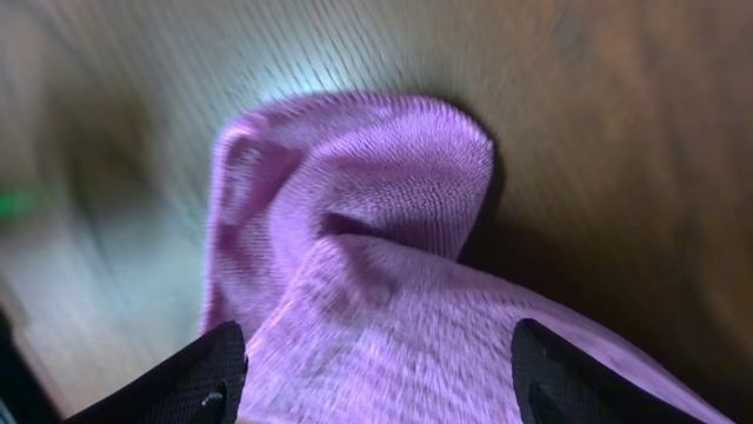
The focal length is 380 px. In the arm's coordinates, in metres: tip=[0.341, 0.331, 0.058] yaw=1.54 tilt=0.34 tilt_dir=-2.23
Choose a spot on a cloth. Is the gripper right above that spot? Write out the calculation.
Cloth: pixel (351, 172)
Where the gripper would land: (409, 277)
Offset right in the picture: about -0.027 m
Offset up in the picture: about 0.035 m
Picture right, in the arm's axes = (cos(yaw), sin(yaw)) = (cos(1.54), sin(1.54)) = (0.031, 1.000)
Picture up, in the arm's axes = (-sin(yaw), cos(yaw)) = (-1.000, 0.031)
Move = offset right * picture right + offset up * picture up = -0.027 * (0.031, 1.000) + 0.035 * (-1.000, 0.031) = (-0.036, -0.026) m
New position = tip + move = (0.341, 0.331) + (-0.036, -0.026) = (0.305, 0.305) m
Distance to move = sqrt((-0.036)^2 + (-0.026)^2) = 0.044 m
Lined up (within 0.02 m)? 0.044 >= 0.02, so no
